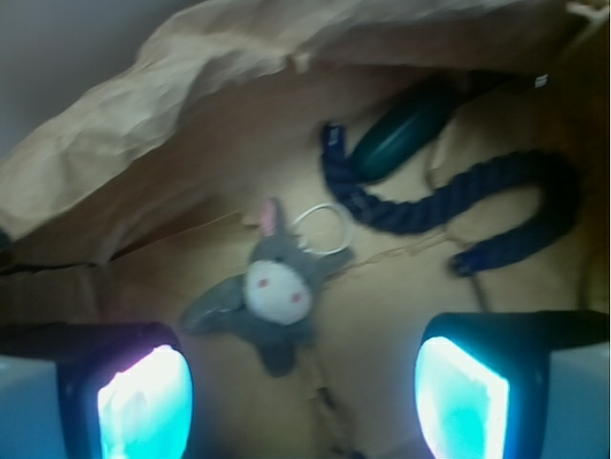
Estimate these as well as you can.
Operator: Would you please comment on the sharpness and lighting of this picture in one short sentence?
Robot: The picture is dim and rather blurry, with two overexposed bright glowing areas near the bottom.
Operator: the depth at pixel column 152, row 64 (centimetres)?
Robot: 7.5
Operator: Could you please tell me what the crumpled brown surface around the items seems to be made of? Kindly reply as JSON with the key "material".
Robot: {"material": "paper"}
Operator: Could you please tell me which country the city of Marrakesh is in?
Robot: Morocco
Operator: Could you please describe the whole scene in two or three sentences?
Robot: A gray plush animal with a pale muzzle and a ring attached lies on creased brown material. Near it are a curved dark blue item with a ridged, twisted look and a smooth, dark green rounded object. Two gripper fingers with bright cyan glowing areas reach in from the bottom corners.
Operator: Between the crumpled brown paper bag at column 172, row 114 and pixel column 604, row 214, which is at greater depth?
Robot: pixel column 604, row 214
